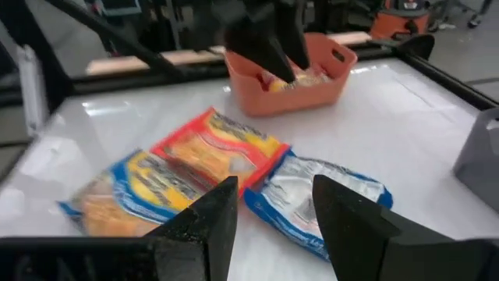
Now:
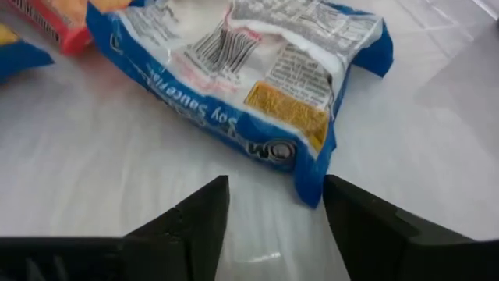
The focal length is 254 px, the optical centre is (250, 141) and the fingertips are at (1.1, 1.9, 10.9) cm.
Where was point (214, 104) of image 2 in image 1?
[311, 237]
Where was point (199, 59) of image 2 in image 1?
[300, 214]
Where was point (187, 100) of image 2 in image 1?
[298, 235]
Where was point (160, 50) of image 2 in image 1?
[284, 211]
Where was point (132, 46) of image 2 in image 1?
[270, 209]
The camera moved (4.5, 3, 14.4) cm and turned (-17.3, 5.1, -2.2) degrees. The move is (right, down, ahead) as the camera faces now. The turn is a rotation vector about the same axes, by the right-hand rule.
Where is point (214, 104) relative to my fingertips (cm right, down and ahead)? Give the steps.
In image 1: (311, 237)
Lens distortion: small
Corrected for the turn = (311, 237) rotated by (17.3, -5.1, 2.2) degrees = (282, 157)
Parallax in x = 282 - 214 = 68 px
Pixels from centre = 282 - 250 = 32 px
Depth = (focal length * move right - pixels from centre * move ahead) / parallax = (254 * 4.5 - 32 * 14.4) / 68 = (1143 - 460.8) / 68 = 682.2 / 68 = 10.0 cm
Right of the camera = (x - centre x) * depth / focal length = (214 - 250) * 10.0 / 254 = -1.4 cm
Down from the camera = (y - centre y) * depth / focal length = (104 - 141) * 10.0 / 254 = -1.5 cm
Offset = (right, down, depth) - fingertips = (-1.4, -1.5, 10.0) - (1.1, 1.9, 10.9) = (-2.5, -3.4, -0.9) cm
Between the fingers? no
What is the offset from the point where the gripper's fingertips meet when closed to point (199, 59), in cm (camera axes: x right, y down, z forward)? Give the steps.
In image 1: (300, 214)
Lens distortion: small
Corrected for the turn = (300, 214) rotated by (17.3, -5.1, 2.2) degrees = (274, 136)
Parallax in y = 136 - 59 = 77 px
Pixels from centre = 136 - 141 = -5 px
Depth = (focal length * move down - pixels from centre * move ahead) / parallax = (254 * 3 - (-5) * 14.4) / 77 = (762 - (-72)) / 77 = 834 / 77 = 10.8 cm
Right of the camera = (x - centre x) * depth / focal length = (199 - 250) * 10.8 / 254 = -2.2 cm
Down from the camera = (y - centre y) * depth / focal length = (59 - 141) * 10.8 / 254 = -3.5 cm
Offset = (right, down, depth) - fingertips = (-2.2, -3.5, 10.8) - (1.1, 1.9, 10.9) = (-3.3, -5.4, -0.1) cm
Between the fingers? no
